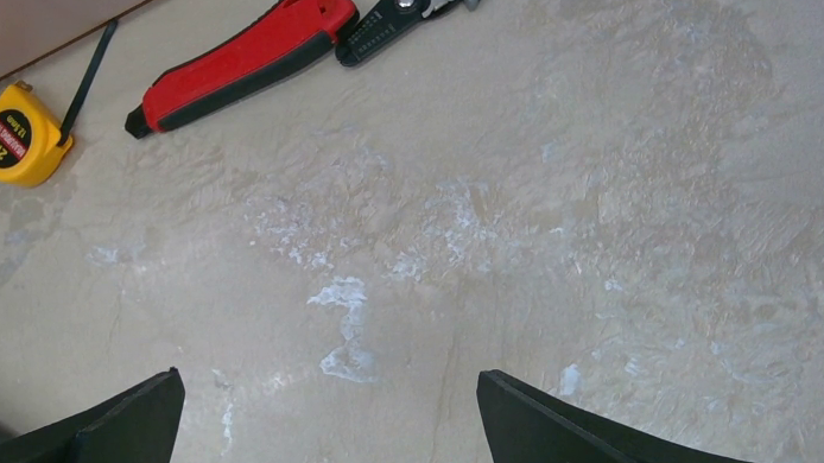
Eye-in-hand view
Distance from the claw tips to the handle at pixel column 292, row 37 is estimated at 21.6 cm.
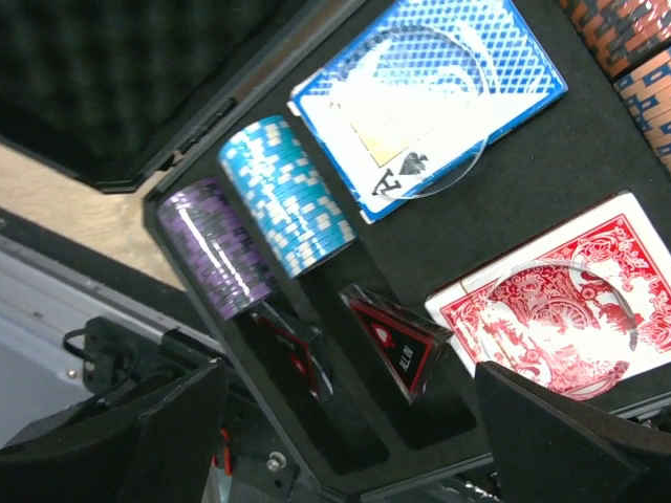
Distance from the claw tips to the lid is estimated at 19.2 cm.
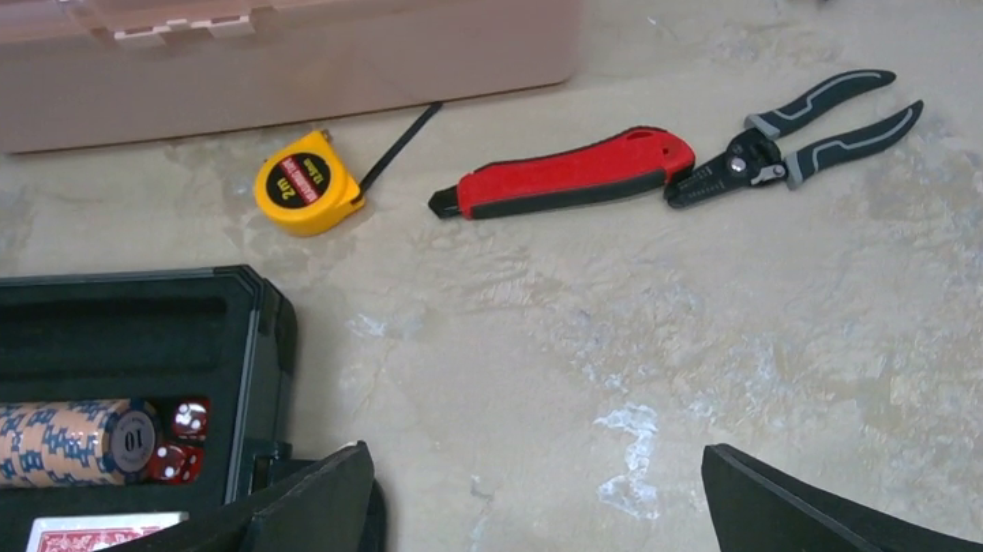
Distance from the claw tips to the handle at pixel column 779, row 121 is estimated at 30.8 cm.
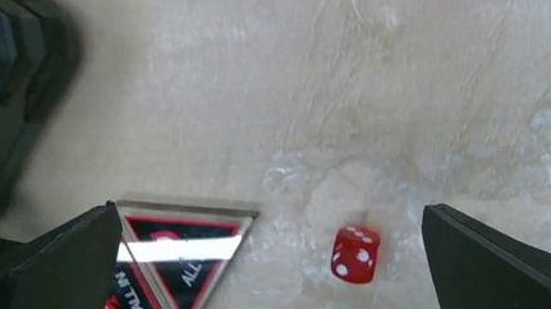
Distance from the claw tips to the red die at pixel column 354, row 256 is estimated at 8.5 cm.
